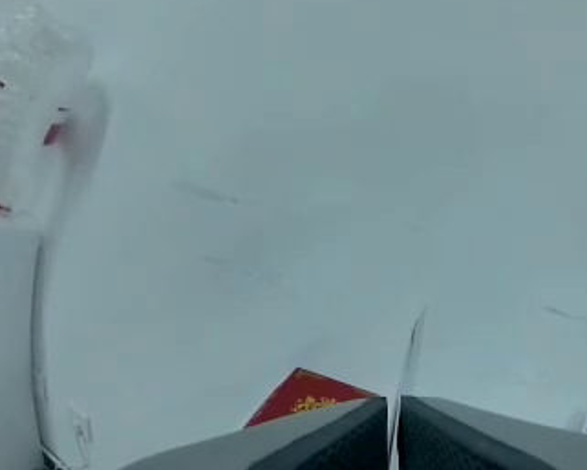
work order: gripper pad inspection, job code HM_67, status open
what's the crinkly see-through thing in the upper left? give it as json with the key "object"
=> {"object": "clear plastic packaging"}
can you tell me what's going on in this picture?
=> a gripper with dark pads is holding something thin and pale over a whitish surface, with a red booklet-like item with a gold design partly in view and some clear plastic packaging at the upper left.
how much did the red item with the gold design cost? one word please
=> unknown
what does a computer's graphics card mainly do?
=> it renders the images and video that get shown on the screen.
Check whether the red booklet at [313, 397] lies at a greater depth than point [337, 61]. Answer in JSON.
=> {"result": false}
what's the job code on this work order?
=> the job code is HM_67.
